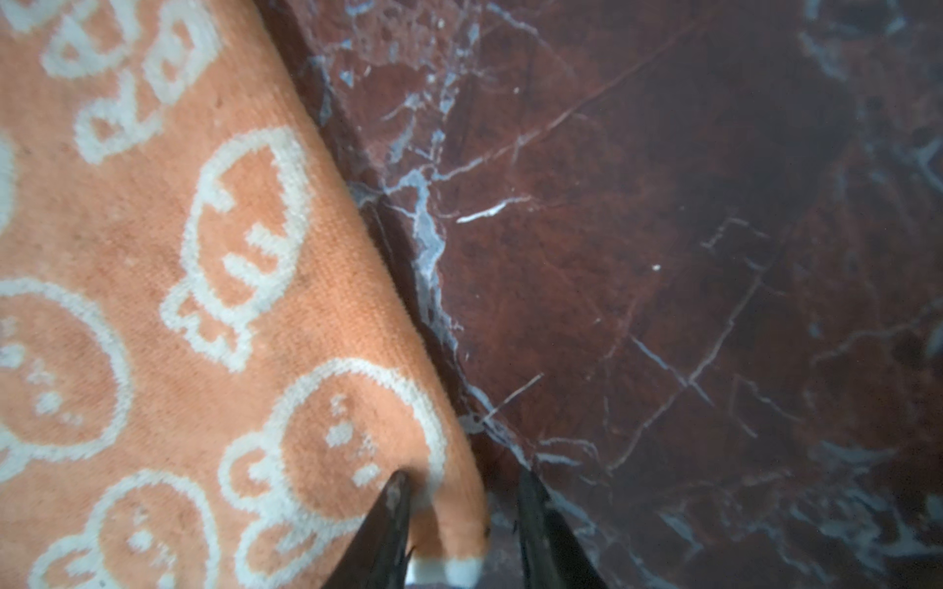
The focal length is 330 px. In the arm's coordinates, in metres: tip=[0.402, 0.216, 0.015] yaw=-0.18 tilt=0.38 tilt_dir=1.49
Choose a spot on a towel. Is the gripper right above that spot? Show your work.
Towel: pixel (221, 397)
Where the gripper would land: (455, 486)
Gap right in the picture ≈ -0.064 m
Gap up in the picture ≈ 0.025 m
Picture right, in the arm's axes = (cos(yaw), sin(yaw)) = (cos(-0.18), sin(-0.18)) = (0.984, -0.179)
Picture up, in the arm's axes = (-sin(yaw), cos(yaw)) = (0.179, 0.984)
Move = gap right × picture right + gap up × picture up = -0.064 × (0.984, -0.179) + 0.025 × (0.179, 0.984) = (-0.059, 0.036) m
Goal = tip + move = (0.402, 0.216) + (-0.059, 0.036) = (0.343, 0.252) m
Length of the move = √((-0.059)² + 0.036²) = 0.069 m
Lined up (within 0.02 m)? 0.069 ≥ 0.02, so no
